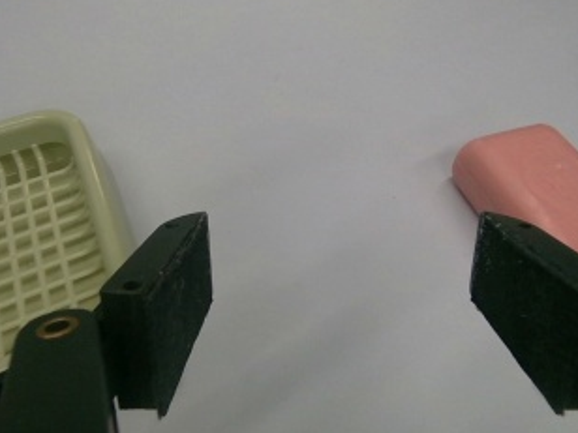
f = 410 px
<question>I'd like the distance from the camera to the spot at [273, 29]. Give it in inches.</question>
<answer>~11.4 in</answer>
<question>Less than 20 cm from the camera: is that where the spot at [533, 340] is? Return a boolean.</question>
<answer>true</answer>
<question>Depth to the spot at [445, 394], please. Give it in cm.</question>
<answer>~15.3 cm</answer>
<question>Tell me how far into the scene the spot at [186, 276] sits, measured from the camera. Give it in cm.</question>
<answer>~8.2 cm</answer>
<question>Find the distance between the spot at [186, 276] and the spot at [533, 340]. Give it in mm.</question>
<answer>~69 mm</answer>
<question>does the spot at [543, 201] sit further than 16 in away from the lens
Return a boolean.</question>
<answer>false</answer>
